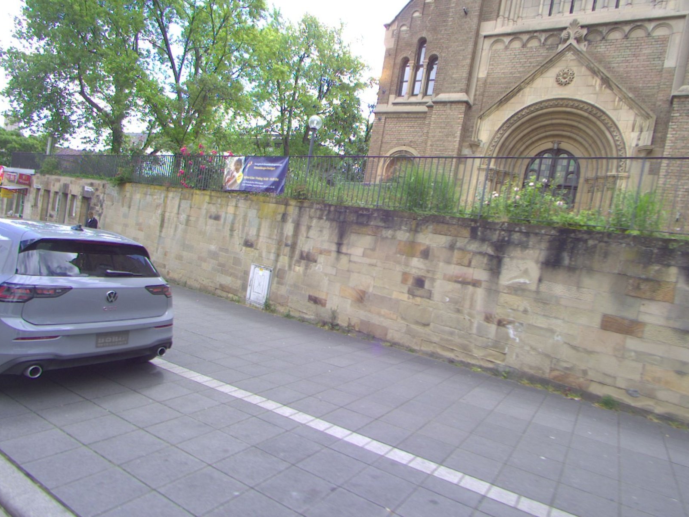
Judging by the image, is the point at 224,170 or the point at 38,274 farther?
the point at 224,170

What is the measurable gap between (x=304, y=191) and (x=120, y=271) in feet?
17.9

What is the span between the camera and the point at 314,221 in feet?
29.2

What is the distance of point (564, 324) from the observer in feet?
18.3

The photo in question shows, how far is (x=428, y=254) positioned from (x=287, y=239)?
3520 millimetres

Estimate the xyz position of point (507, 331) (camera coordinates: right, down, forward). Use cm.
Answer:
(238, 103, 607)

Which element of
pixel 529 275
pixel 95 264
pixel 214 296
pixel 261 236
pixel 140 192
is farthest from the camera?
pixel 140 192

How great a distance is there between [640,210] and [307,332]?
215 inches

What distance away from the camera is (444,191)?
7485 mm

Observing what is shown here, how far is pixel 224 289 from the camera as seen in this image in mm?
10842

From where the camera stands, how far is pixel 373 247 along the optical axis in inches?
308

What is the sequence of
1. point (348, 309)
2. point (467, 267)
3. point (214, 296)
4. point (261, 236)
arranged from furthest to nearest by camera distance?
point (214, 296), point (261, 236), point (348, 309), point (467, 267)

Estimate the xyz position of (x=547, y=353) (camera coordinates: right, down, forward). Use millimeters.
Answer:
(2793, 1257, 5681)

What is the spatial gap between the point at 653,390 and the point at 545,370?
4.01ft

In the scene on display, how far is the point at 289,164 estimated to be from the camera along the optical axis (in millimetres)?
9788

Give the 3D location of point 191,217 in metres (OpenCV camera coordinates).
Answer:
(-4.25, -1.09, 12.07)

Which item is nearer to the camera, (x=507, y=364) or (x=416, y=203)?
(x=507, y=364)

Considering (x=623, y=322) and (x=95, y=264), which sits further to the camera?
(x=623, y=322)

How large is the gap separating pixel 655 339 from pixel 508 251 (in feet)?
6.84

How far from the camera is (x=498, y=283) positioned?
6201 millimetres

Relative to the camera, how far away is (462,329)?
6.51 m

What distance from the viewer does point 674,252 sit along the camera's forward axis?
16.0 feet

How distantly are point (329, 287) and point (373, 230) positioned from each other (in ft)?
4.81
